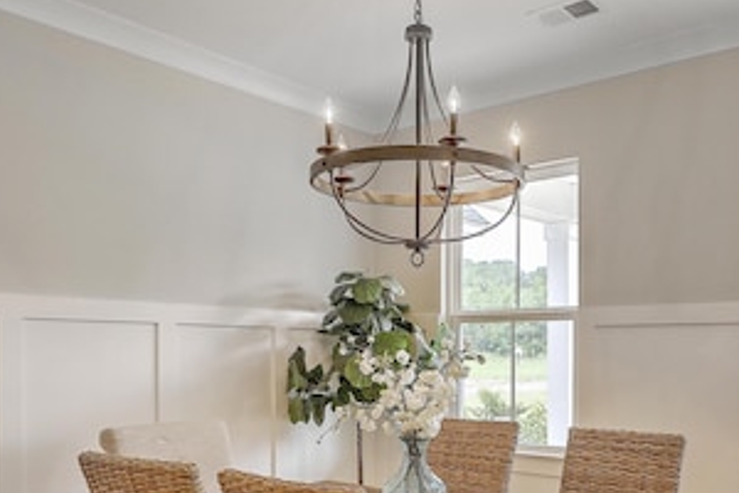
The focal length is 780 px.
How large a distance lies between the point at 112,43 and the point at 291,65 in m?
0.81

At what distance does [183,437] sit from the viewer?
2740mm

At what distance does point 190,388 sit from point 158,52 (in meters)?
1.48

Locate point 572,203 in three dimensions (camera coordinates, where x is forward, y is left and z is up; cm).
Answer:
(385, -101, 20)

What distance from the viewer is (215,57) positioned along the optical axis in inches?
150

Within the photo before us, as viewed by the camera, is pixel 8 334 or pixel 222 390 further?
pixel 222 390

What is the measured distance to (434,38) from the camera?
356 cm

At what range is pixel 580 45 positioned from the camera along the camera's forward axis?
3.59 m

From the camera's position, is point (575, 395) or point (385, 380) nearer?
point (385, 380)

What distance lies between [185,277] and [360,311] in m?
0.85

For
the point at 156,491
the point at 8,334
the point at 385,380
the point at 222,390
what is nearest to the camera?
the point at 156,491

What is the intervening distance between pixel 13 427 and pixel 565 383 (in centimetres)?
242

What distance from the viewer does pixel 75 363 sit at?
3.24 meters

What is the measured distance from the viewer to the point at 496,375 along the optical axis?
4.03m

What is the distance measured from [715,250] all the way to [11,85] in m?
2.87

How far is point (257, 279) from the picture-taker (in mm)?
3956

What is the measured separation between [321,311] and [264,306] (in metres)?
0.39

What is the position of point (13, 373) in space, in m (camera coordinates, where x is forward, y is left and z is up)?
(3.05, 1.33, -0.49)

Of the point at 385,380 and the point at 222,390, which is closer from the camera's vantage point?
the point at 385,380

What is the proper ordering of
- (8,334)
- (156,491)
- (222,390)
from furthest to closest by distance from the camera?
(222,390), (8,334), (156,491)

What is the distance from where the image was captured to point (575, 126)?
3.78m

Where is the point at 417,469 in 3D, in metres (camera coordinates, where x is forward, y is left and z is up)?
(2.11, -0.14, -0.62)

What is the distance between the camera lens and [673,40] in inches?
135
